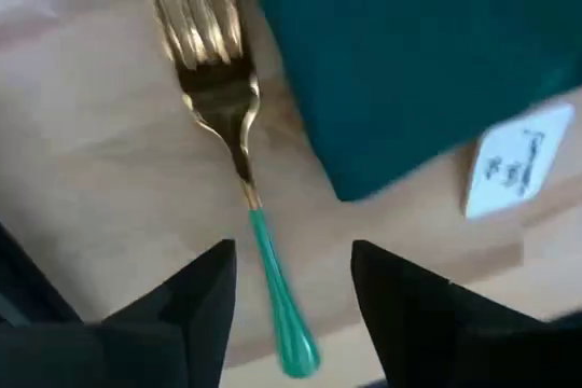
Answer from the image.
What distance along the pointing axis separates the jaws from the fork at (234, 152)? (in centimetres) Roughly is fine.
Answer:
4 centimeters
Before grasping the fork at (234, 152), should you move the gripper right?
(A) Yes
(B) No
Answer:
B
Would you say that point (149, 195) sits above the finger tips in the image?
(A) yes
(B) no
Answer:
A
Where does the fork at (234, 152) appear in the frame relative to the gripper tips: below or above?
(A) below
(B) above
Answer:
B
